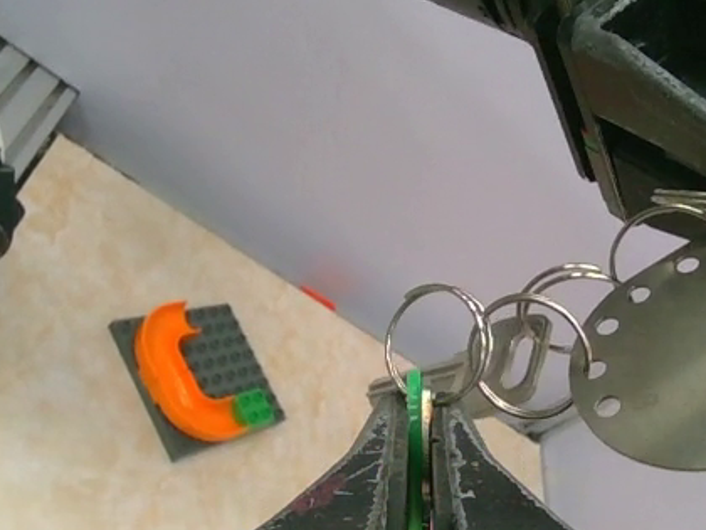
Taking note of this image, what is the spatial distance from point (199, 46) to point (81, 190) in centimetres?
17.1

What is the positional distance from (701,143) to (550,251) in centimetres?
72.0

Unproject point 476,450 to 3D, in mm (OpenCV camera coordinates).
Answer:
(19, 29, 111)

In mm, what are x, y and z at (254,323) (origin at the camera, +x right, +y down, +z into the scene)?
(-96, 60, 748)

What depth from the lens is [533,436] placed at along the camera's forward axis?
1.020 m

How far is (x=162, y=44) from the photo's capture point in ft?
2.342

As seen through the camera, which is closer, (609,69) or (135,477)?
(609,69)

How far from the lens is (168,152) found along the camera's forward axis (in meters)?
0.791

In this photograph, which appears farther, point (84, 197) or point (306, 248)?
point (306, 248)

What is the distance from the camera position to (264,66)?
715mm

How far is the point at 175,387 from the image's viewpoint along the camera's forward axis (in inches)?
23.82

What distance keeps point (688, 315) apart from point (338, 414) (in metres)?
0.658

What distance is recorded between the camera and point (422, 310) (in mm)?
902

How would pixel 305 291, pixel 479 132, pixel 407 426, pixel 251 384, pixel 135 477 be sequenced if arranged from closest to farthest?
1. pixel 407 426
2. pixel 135 477
3. pixel 251 384
4. pixel 479 132
5. pixel 305 291

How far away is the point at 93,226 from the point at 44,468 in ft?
0.770

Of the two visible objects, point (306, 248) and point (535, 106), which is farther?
point (306, 248)

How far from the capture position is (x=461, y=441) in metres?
0.114

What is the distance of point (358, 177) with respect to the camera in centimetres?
78.7

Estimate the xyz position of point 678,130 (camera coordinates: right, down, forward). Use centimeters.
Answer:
(6.0, -2.5, 13.0)

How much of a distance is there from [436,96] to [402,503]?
2.154 feet

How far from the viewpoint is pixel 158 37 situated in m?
0.709

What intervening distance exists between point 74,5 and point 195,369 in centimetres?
34.6

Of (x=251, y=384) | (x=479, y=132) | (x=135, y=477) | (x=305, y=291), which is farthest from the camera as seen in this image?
(x=305, y=291)
